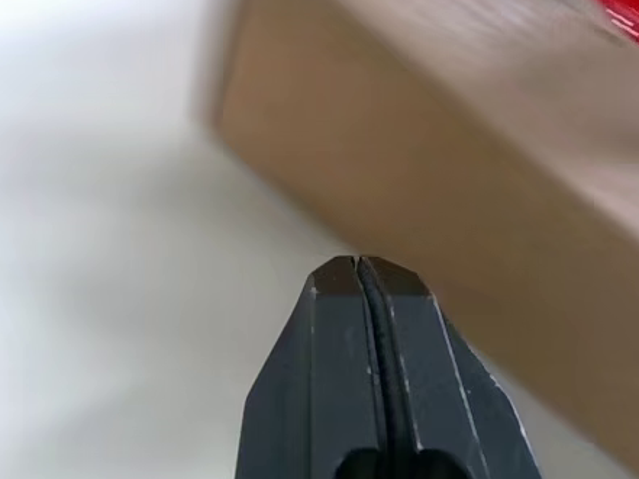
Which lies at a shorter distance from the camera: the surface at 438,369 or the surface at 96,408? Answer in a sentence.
It looks like the surface at 438,369 is nearer.
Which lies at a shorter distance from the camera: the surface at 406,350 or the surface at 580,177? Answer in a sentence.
It looks like the surface at 406,350 is nearer.
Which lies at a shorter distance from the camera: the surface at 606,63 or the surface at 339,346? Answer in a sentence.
It looks like the surface at 339,346 is nearer.
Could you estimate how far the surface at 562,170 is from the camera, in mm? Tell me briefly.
Roughly 92 mm.
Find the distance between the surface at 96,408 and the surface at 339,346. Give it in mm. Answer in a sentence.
I get 63 mm.
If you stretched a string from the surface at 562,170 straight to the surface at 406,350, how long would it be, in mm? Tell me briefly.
Roughly 46 mm in a straight line.
